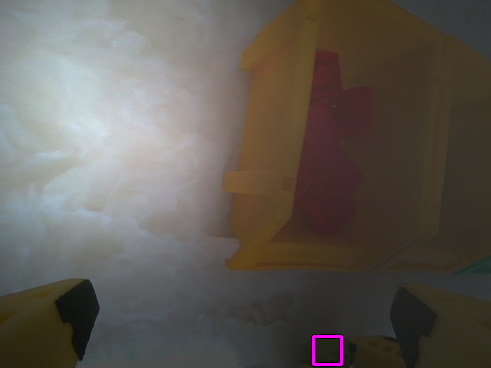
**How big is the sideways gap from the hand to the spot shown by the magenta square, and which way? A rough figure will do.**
Maybe 69 millimeters to the right.

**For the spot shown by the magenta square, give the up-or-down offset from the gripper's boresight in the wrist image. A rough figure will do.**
Moving 153 millimeters down aligns it.

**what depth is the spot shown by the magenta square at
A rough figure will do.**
That's 242 millimeters.

